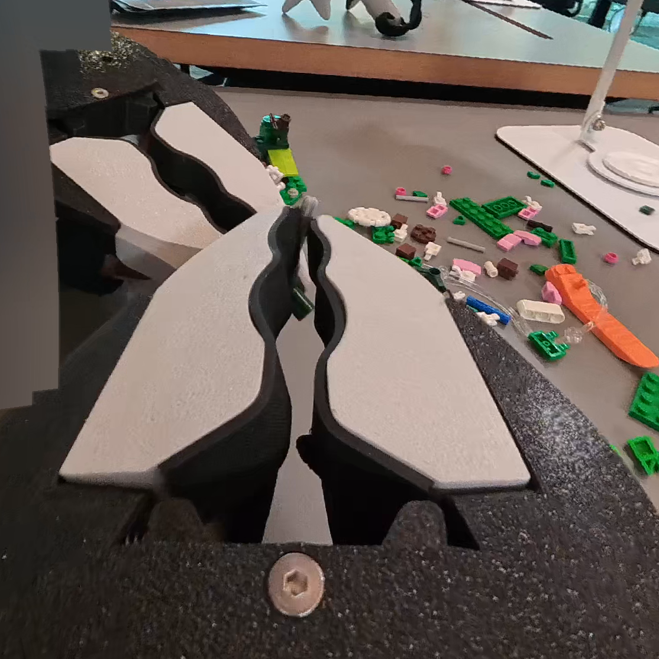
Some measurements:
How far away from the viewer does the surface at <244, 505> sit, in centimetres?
17.3
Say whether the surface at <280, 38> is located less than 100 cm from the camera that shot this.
Yes.
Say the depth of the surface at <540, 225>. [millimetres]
332
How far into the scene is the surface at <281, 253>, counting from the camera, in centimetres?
11.1
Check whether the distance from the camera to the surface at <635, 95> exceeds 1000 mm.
No.
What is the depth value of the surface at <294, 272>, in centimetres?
13.5
